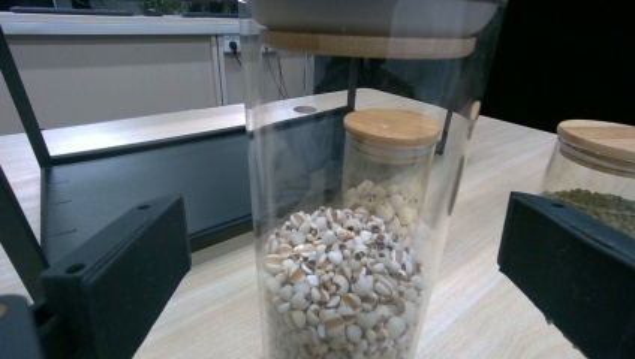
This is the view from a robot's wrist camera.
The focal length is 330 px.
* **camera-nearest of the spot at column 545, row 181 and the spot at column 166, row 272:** the spot at column 166, row 272
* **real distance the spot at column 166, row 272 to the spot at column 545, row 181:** 271 mm
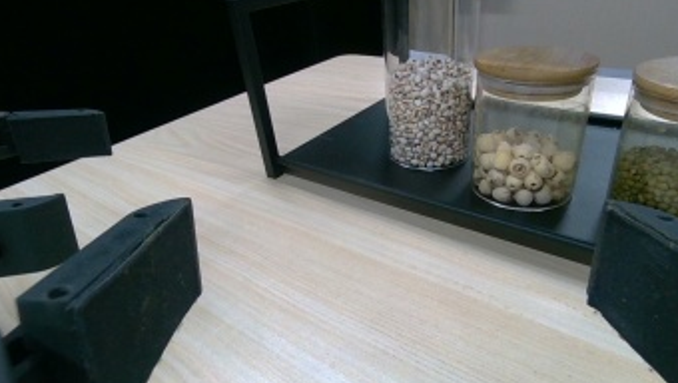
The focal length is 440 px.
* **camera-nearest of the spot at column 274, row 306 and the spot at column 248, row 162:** the spot at column 274, row 306
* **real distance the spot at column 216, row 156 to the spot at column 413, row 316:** 294 mm
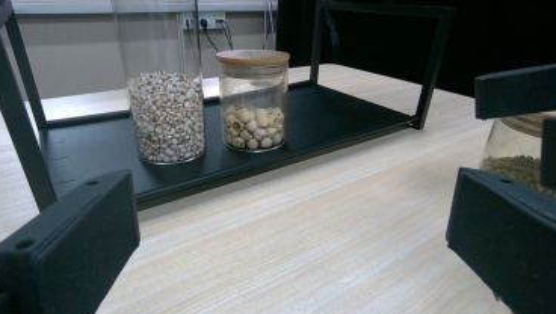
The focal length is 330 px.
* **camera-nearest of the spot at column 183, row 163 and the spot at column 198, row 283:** the spot at column 198, row 283
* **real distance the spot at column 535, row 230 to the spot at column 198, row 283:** 171 mm
